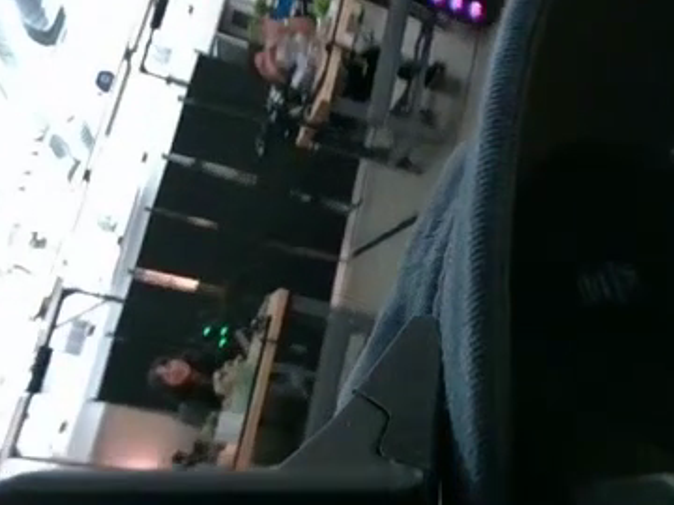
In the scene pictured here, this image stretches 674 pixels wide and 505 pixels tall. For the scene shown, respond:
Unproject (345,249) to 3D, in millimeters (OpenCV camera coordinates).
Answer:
(82, -25, 5080)

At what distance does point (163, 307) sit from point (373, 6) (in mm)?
2650

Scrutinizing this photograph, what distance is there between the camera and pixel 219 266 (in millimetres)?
4876

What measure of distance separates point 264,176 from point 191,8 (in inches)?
53.78

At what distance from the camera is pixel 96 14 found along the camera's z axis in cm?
462.1

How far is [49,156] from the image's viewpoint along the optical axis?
4.640 m

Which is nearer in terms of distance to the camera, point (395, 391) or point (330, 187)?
point (395, 391)

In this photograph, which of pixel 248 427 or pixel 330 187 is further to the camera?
pixel 330 187

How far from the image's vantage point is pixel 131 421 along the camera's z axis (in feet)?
14.702

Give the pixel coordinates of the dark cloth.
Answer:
(585, 408)

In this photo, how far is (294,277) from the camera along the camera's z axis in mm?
4961

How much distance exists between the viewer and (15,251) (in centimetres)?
457.8

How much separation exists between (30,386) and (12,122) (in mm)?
2046

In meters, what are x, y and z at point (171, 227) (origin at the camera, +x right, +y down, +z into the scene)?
(-1.266, -0.198, 4.847)

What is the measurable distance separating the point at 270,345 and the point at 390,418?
292.7 centimetres

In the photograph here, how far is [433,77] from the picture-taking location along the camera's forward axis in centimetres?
404.9

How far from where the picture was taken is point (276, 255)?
16.265ft

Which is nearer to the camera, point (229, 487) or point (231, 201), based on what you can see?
point (229, 487)
